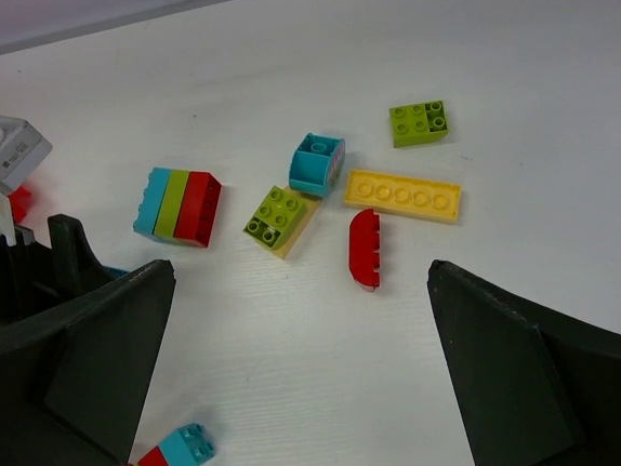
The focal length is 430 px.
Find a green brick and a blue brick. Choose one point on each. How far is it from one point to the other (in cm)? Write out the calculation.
Green brick: at (418, 124), depth ≈ 37.0 cm
Blue brick: at (319, 155), depth ≈ 34.6 cm
Difference across the image ≈ 9.2 cm
Depth difference = 37.0 − 34.6 = 2.4 cm
Straight-line distance = √(difference across the image² + depth difference²) = √(9.2² + 2.4²) = 9.5 cm
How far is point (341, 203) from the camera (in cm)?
38.1
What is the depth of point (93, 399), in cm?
9.5
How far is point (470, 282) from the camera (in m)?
0.116
